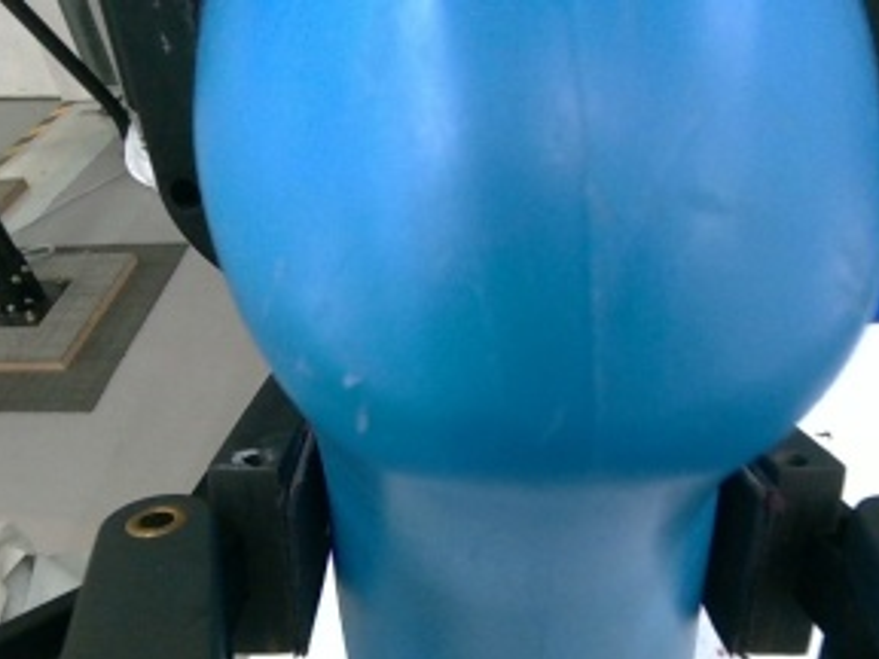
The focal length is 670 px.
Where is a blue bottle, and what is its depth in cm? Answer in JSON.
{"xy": [547, 196], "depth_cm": 4.3}
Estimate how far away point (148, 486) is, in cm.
114.5
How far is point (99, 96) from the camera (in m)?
2.055
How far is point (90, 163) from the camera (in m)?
2.110
